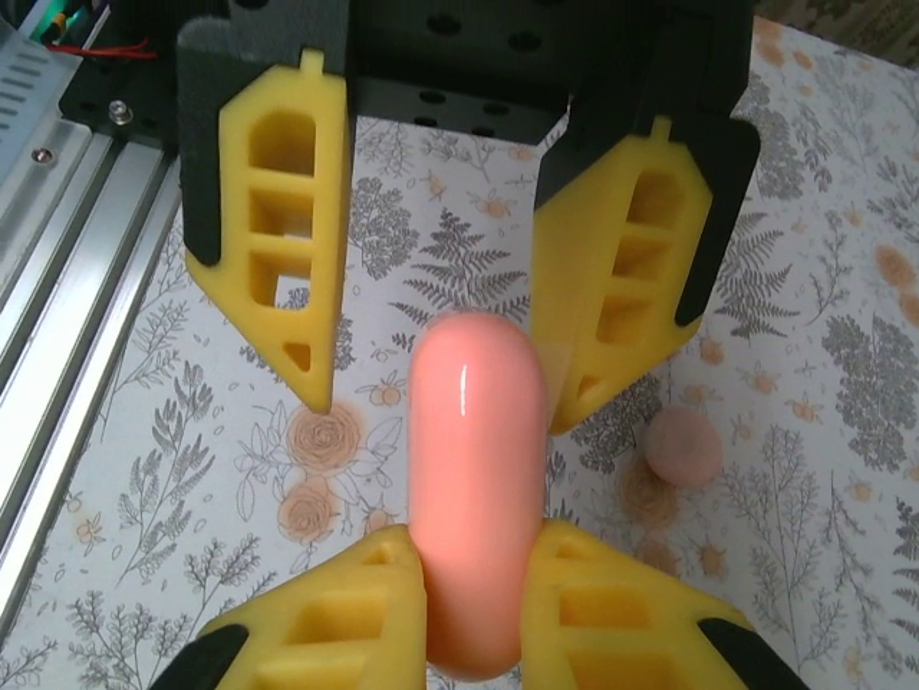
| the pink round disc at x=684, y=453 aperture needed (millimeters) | 48 |
